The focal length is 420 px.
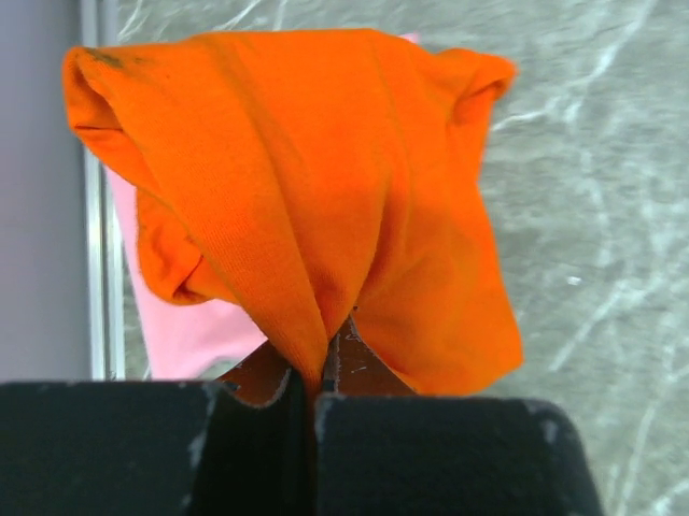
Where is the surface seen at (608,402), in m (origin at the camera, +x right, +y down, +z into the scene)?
(0.193, 0.103, 0.302)

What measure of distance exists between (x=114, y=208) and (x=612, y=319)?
1.219 feet

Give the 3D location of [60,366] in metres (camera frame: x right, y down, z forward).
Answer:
(-0.204, 0.076, 0.302)

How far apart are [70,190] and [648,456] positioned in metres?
0.470

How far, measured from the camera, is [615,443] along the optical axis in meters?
0.304

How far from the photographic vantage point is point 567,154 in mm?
296

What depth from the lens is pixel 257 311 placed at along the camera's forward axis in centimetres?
9.9

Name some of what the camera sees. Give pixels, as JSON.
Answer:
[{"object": "orange shirt", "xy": [323, 194]}]

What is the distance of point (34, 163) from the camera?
282 mm

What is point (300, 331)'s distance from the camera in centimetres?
10.1

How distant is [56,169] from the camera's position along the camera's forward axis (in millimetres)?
301

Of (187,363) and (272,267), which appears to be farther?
(187,363)

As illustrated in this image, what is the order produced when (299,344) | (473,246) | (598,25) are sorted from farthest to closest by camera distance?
(598,25), (473,246), (299,344)

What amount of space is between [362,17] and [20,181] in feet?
0.833

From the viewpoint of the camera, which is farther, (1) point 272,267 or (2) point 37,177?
(2) point 37,177

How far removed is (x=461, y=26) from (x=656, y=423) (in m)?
0.318

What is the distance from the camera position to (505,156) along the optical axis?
297 millimetres

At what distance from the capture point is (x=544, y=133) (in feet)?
0.971
